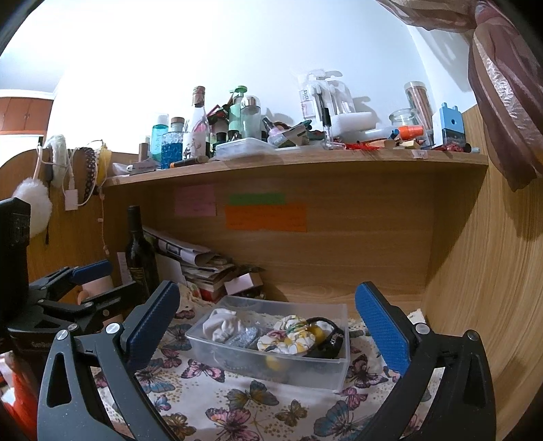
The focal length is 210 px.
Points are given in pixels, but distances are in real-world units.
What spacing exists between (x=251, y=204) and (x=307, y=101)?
0.279 metres

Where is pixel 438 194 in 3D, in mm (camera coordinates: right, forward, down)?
(373, 363, -60)

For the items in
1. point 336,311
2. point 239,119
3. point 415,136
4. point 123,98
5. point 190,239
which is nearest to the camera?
point 415,136

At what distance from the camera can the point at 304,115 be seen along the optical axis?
415 millimetres

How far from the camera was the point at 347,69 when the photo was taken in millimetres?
412

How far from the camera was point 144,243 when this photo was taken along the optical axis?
0.398 meters

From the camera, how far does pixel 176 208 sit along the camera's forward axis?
587mm

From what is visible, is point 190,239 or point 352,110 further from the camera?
point 190,239

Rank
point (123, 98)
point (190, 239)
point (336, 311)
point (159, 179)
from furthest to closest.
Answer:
point (123, 98) → point (190, 239) → point (336, 311) → point (159, 179)

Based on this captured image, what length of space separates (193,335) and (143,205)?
43.6cm

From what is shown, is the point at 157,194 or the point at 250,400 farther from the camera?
the point at 157,194

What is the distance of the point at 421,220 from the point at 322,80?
0.386 meters

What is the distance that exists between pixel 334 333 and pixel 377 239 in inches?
9.70

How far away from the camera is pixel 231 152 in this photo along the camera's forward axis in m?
0.265

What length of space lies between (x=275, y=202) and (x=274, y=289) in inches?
8.83

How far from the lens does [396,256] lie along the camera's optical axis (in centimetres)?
43.1

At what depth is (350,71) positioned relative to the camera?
41.2 cm

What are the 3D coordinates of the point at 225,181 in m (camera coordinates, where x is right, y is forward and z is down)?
(-0.116, 0.529, -0.101)

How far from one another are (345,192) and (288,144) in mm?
228

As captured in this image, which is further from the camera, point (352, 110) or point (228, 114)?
point (228, 114)

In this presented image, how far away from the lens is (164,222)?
60.7cm

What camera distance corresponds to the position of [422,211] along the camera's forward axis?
1.306 ft

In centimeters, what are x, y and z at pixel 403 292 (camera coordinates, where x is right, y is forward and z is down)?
(33.1, 43.1, 17.7)
